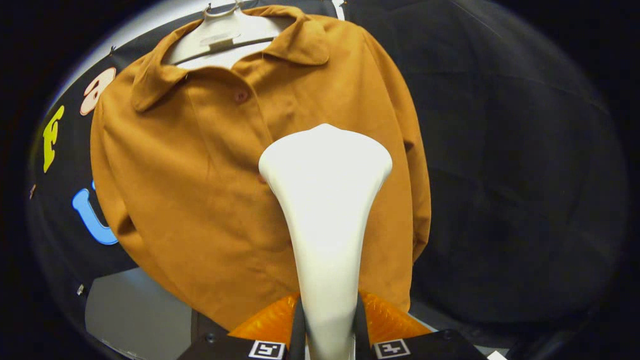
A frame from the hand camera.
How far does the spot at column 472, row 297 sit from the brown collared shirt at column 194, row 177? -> roughly 0.989 m
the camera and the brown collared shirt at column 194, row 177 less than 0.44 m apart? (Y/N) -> Y
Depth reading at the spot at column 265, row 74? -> Maybe 0.185 m.
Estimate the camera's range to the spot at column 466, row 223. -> 0.546 m or so.
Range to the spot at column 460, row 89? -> Depth: 0.441 m.
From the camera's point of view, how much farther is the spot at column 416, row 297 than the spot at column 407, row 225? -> Estimated 0.537 m.
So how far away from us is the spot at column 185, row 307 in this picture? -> Roughly 0.209 m.
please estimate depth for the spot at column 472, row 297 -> About 0.532 m from the camera.
